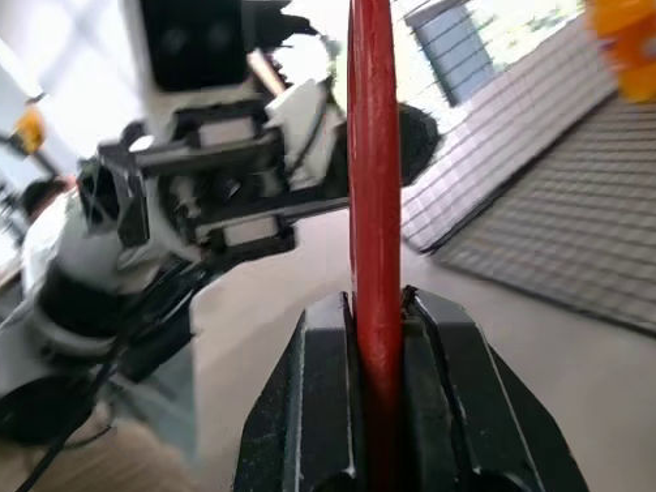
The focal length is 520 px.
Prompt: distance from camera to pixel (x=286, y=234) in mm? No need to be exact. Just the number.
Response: 207

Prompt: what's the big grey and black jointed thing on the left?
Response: a robot arm

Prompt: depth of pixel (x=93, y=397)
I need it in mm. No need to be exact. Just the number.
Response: 347

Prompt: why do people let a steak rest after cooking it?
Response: resting helps the meat hold onto its juices when you cut it.

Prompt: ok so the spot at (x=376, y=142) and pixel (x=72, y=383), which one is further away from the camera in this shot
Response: pixel (x=72, y=383)

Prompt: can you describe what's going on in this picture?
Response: a black gripper is holding a long red stick-like object upright close to the camera. behind it there's a blurry robot arm on the left, a pale surface, and a grey grid-like panel on the right. there's also something orange in the top right corner.

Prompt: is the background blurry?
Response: yes, it's blurry

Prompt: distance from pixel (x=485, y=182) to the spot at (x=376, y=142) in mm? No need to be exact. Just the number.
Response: 382

